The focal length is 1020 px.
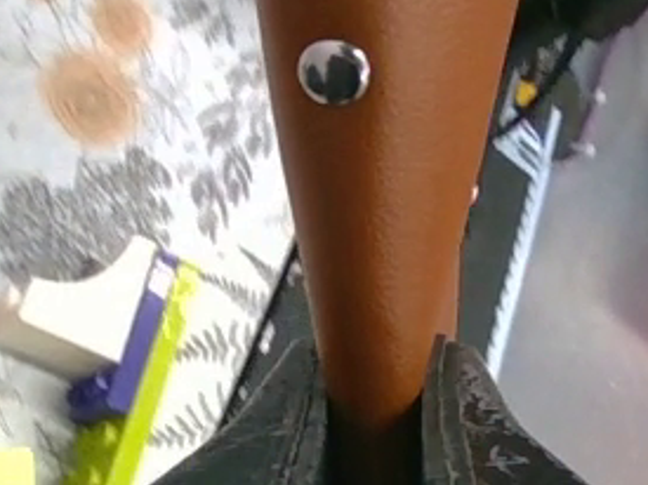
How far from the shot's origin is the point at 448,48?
0.10 m

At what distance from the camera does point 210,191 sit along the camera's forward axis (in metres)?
0.45

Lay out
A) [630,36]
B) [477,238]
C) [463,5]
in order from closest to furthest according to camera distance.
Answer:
[463,5] → [477,238] → [630,36]

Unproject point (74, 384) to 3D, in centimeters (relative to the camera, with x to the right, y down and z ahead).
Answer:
(-9.0, 5.2, 37.7)

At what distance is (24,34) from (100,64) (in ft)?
0.11

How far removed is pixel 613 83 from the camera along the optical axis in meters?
0.67

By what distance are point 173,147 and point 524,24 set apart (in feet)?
0.69

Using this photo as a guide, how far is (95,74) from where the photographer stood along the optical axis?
429mm

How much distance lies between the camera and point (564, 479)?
9.0 centimetres

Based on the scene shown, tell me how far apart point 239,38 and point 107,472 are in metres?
0.22

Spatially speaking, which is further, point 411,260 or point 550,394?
point 550,394

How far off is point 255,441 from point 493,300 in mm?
443

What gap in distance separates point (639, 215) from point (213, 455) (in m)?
0.59

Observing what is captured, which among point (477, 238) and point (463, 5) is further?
point (477, 238)

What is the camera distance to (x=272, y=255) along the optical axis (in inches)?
17.98

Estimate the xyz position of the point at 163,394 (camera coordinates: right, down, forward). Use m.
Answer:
(-0.062, 0.060, 0.404)

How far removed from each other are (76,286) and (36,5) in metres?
0.13

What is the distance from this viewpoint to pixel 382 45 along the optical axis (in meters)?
0.10

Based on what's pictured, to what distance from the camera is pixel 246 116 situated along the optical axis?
0.47 meters

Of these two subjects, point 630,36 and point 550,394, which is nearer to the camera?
point 550,394

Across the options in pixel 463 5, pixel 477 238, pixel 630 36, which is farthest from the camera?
pixel 630 36

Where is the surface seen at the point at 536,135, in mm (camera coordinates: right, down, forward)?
(127, -64, 598)

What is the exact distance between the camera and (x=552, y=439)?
530mm
